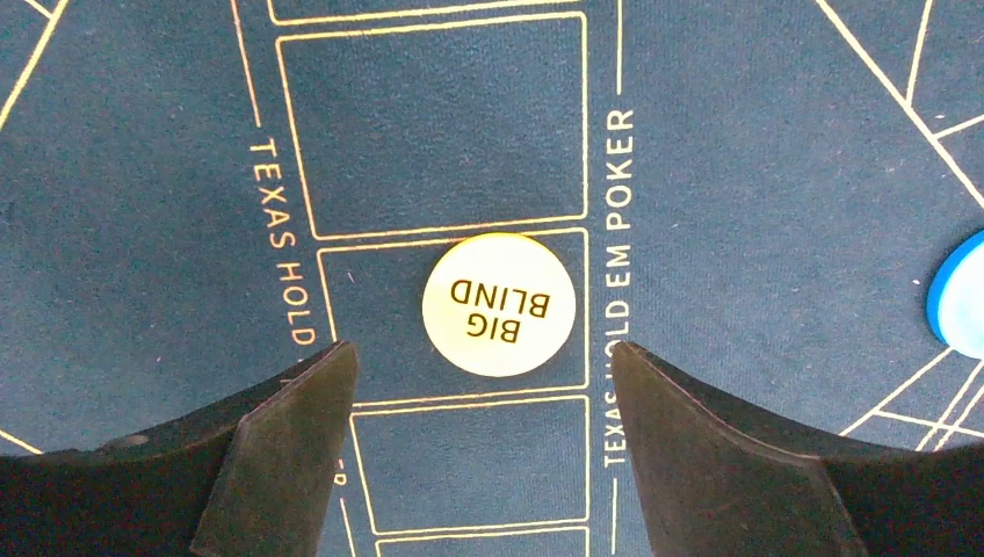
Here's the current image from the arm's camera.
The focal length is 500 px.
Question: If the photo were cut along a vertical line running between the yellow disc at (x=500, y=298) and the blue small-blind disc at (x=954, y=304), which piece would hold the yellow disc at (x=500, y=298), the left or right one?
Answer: left

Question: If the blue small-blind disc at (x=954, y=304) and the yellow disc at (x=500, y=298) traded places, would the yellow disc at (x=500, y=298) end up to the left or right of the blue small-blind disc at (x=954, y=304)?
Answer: right

